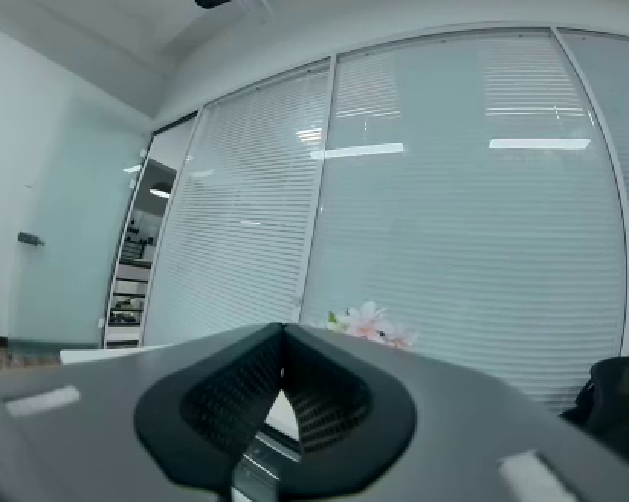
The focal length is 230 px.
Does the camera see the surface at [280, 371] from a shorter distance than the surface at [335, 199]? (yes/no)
yes

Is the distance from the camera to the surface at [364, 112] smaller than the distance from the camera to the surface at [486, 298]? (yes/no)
no

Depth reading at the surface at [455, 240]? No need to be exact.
The surface at [455, 240] lies at roughly 65 cm from the camera.

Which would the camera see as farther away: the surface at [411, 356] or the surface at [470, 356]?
When the surface at [411, 356] and the surface at [470, 356] are compared by camera distance, the farther is the surface at [470, 356].

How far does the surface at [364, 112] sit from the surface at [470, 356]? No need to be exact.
Measured in 3D, the distance from the surface at [470, 356] to the surface at [364, 112] is 93 cm.

